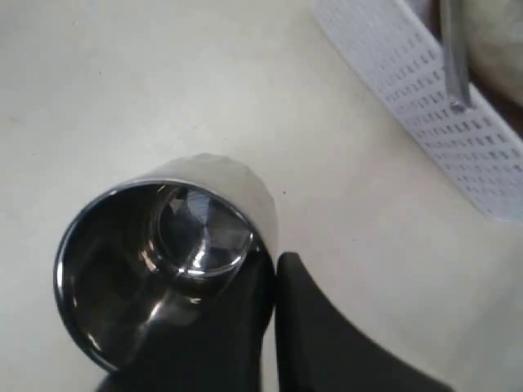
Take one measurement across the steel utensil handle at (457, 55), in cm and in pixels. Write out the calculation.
True size ≈ 1.1 cm
Edges: (442, 57), (467, 55)
Size in the image = √((467 − 442)² + (57 − 55)²) = 25 px
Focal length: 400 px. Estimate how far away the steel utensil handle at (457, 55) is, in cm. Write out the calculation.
Depth = focal length × true size ÷ size in the image = 400 × 1.1 ÷ 25 = 17.6 cm
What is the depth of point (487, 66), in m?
0.199
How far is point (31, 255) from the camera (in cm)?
22.9
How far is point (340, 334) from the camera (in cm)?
7.4
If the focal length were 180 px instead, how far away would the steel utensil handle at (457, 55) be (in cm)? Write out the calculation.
Depth = focal length × true size ÷ size in the image = 180 × 1.1 ÷ 25 = 7.9 cm
